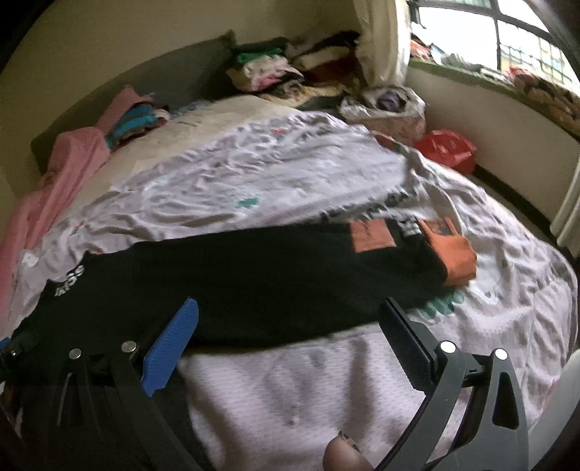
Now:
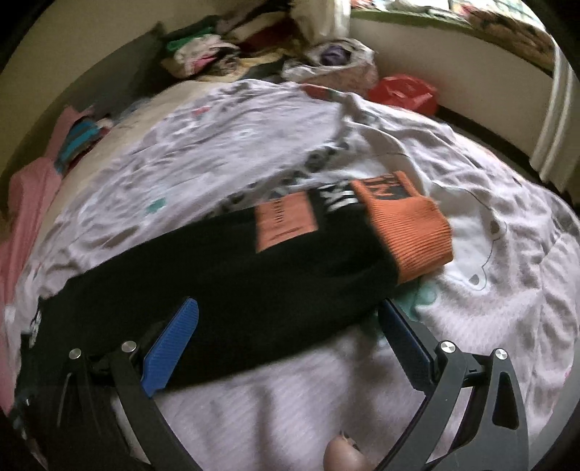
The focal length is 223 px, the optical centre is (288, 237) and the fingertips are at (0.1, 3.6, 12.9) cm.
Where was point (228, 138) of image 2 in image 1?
[313, 163]
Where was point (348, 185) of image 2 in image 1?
[416, 221]
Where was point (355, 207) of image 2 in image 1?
[421, 235]
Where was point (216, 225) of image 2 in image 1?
[318, 229]
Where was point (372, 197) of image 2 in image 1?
[431, 231]
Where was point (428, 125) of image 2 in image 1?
[469, 187]
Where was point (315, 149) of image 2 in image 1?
[393, 192]
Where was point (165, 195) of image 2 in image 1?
[256, 196]
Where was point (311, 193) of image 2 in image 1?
[388, 221]
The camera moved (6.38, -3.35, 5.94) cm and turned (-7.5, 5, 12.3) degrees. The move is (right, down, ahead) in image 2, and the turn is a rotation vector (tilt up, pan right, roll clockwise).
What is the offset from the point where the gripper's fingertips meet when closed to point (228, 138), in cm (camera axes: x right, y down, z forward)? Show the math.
Match in image 1: (313, 163)
Lens distortion: too large to triangulate
Estimated depth ≈ 28.4 cm
Right of the camera ≈ -8.4 cm
Down from the camera ≈ -14.1 cm
From the fingertips = (right, down, depth) - fingertips = (-8.4, -14.1, 28.4) - (0.1, 3.6, 12.9) = (-8.5, -17.7, 15.5) cm
Would the fingertips close on that exact spot? no
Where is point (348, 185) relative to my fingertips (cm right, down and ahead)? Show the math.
Match in image 1: (416, 221)
Lens distortion: too large to triangulate
Estimated depth ≈ 15.4 cm
Right of the camera ≈ 4.3 cm
Down from the camera ≈ -3.8 cm
From the fingertips = (right, down, depth) - fingertips = (4.3, -3.8, 15.4) - (0.1, 3.6, 12.9) = (4.2, -7.4, 2.5) cm
Would the fingertips close on that exact spot? no
